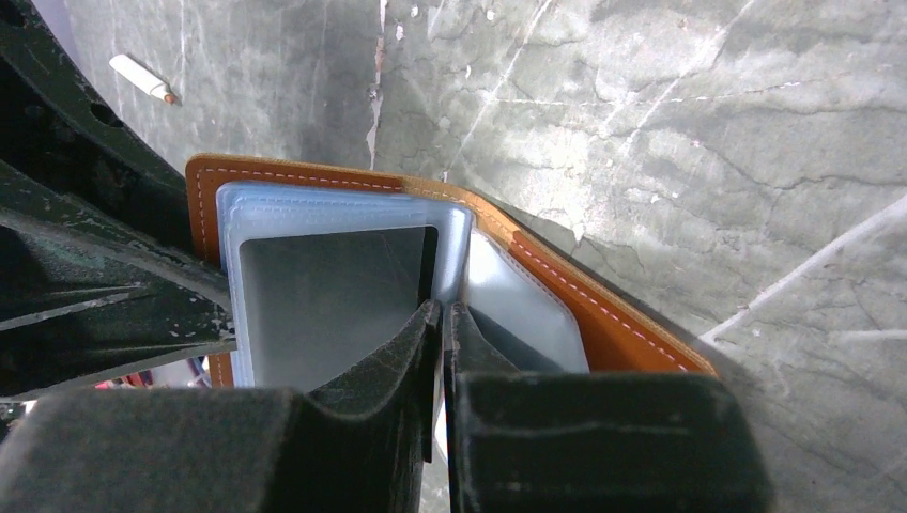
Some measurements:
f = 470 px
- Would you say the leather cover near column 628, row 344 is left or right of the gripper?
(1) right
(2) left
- 1
